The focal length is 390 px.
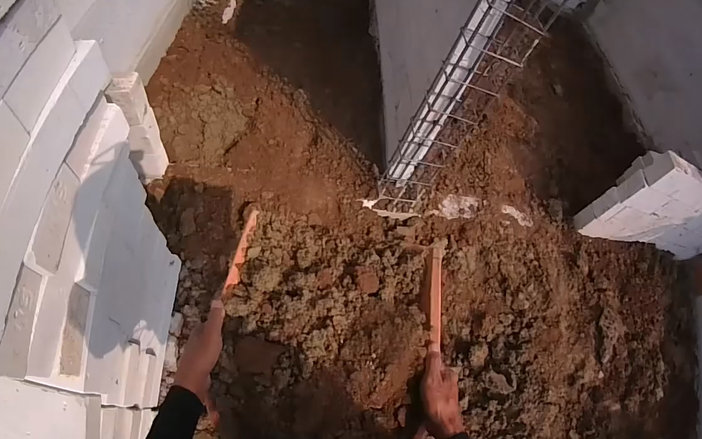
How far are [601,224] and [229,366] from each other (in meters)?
1.760

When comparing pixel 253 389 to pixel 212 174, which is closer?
pixel 253 389

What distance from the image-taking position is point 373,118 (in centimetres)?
186.7

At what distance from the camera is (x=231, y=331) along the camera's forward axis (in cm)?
53.8

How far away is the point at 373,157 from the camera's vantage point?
1.772m

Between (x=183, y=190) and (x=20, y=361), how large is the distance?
108.6 centimetres

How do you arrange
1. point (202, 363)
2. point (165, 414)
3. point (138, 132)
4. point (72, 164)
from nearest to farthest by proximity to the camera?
point (165, 414), point (202, 363), point (72, 164), point (138, 132)

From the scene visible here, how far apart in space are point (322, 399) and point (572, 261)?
162.8 cm

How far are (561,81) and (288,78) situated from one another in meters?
1.827

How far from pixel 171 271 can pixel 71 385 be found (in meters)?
0.704

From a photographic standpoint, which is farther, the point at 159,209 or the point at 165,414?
the point at 159,209

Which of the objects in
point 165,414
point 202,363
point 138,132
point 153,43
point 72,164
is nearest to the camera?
point 165,414

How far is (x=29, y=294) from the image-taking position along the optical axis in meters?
0.470

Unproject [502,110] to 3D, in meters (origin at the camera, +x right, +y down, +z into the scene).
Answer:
(0.862, -0.628, 2.021)

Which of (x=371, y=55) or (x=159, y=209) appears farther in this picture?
(x=371, y=55)

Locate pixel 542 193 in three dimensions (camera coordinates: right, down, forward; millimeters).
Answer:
(1014, -161, 1865)

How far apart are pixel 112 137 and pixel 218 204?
2.716ft

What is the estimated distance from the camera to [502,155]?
6.227 feet

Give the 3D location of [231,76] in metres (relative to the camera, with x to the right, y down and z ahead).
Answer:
(-0.604, -0.771, 1.885)

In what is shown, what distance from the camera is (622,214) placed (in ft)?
4.966

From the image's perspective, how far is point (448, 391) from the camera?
516mm

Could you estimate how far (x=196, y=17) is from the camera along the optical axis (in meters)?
2.098

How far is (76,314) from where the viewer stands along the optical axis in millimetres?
619
